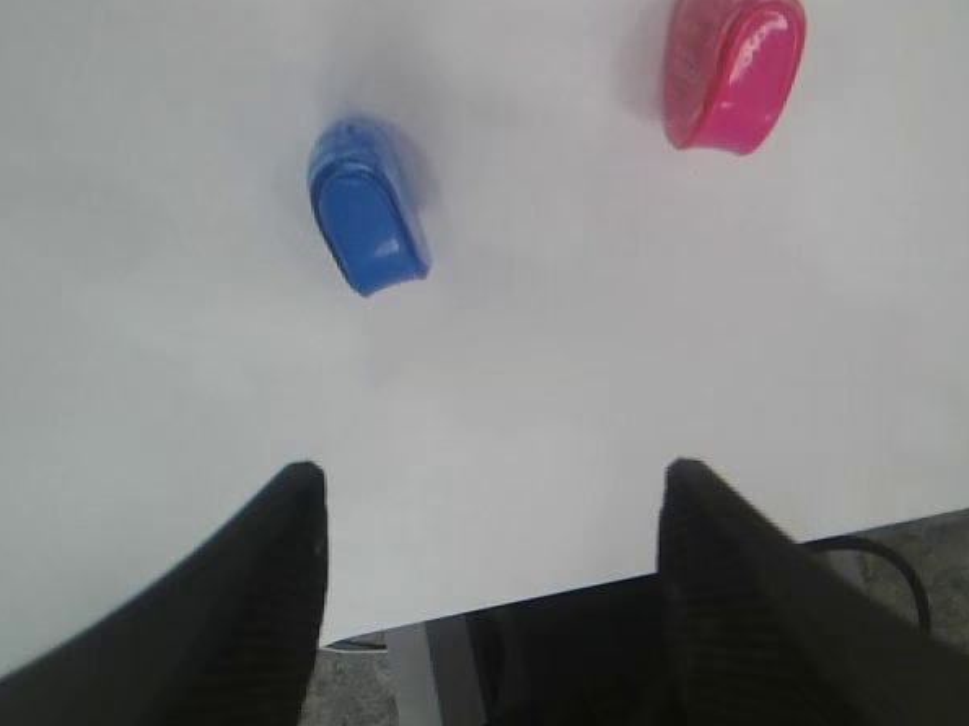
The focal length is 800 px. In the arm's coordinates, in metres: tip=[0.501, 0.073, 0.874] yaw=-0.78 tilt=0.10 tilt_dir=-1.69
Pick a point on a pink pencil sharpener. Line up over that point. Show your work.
Pink pencil sharpener: pixel (736, 25)
Spot straight below the gripper: (465, 253)
Error right in the image ≈ 0.055 m
Error up in the image ≈ 0.063 m
Image right, in the arm's axes = (cos(yaw), sin(yaw)) = (cos(-0.78), sin(-0.78)) = (0.711, -0.703)
Image up, in the arm's axes = (-sin(yaw), cos(yaw)) = (0.703, 0.711)
Move = error right × image right + error up × image up = 0.055 × (0.711, -0.703) + 0.063 × (0.703, 0.711) = (0.083, 0.006) m
Target = tip + move = (0.501, 0.073) + (0.083, 0.006) = (0.584, 0.079) m
Length of the move = √(0.083² + 0.006²) = 0.083 m
Lined up before moving (within 0.02 m)? 0.083 ≥ 0.02, so no
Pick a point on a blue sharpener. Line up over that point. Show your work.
Blue sharpener: pixel (368, 222)
Spot straight below the gripper: (465, 253)
Error right in the image ≈ -0.023 m
Error up in the image ≈ 0.023 m
Image right, in the arm's axes = (cos(yaw), sin(yaw)) = (cos(-0.78), sin(-0.78)) = (0.711, -0.703)
Image up, in the arm's axes = (-sin(yaw), cos(yaw)) = (0.703, 0.711)
Move = error right × image right + error up × image up = -0.023 × (0.711, -0.703) + 0.023 × (0.703, 0.711) = (0.000, 0.033) m
Target = tip + move = (0.501, 0.073) + (0.000, 0.033) = (0.501, 0.106) m
Length of the move = √(0.000² + 0.033²) = 0.033 m
Lined up before moving (within 0.02 m)? 0.033 ≥ 0.02, so no
